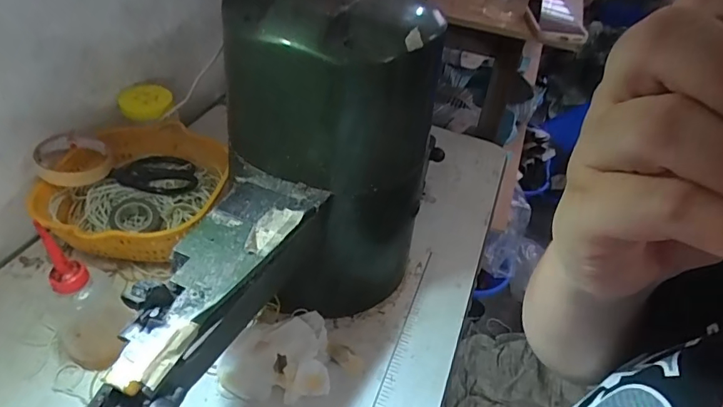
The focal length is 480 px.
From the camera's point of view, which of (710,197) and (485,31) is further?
(485,31)

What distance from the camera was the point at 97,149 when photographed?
602mm

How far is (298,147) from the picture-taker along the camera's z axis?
0.415m

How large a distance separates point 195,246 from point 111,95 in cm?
40.0

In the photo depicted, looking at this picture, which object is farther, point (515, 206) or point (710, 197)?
point (515, 206)

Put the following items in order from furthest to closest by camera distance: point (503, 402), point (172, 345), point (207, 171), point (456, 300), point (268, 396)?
1. point (503, 402)
2. point (207, 171)
3. point (456, 300)
4. point (268, 396)
5. point (172, 345)

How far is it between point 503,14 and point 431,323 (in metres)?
0.503

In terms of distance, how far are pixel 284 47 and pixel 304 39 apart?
17 mm

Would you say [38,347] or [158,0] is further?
[158,0]

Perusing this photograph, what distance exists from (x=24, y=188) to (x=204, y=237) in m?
0.332

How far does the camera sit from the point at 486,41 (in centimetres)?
76.8

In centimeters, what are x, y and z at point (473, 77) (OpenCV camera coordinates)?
(29.6, -33.4, 126.7)

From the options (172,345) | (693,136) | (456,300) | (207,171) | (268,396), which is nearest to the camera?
(693,136)

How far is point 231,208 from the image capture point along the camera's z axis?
408 mm

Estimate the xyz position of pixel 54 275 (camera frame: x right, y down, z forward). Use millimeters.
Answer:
(-269, 63, 418)

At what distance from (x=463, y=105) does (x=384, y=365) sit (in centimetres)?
64.9

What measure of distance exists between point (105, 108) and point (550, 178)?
147.2cm

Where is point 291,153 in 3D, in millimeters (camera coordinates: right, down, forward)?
(-62, -44, 421)

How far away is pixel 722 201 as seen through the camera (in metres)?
0.119

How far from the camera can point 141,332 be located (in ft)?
1.021

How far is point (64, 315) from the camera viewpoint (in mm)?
430

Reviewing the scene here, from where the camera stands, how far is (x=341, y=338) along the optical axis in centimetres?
53.3

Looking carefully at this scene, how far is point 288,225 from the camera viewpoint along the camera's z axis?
39.9 centimetres
